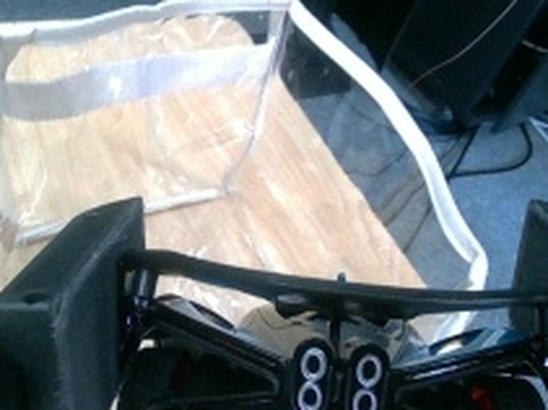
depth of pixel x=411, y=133 30.8 cm.
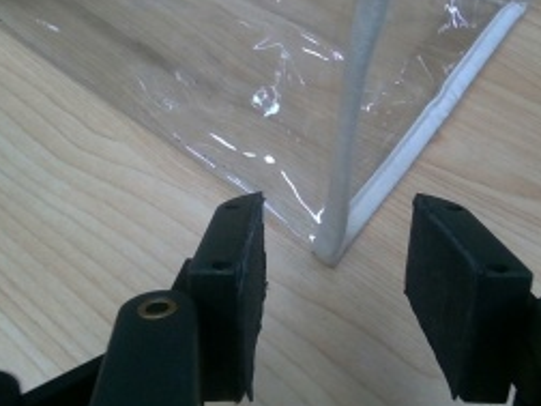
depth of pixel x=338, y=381 14.8 cm.
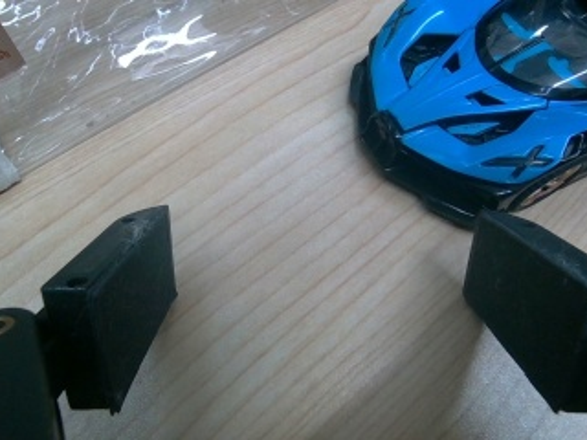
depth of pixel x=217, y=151 12.3 cm.
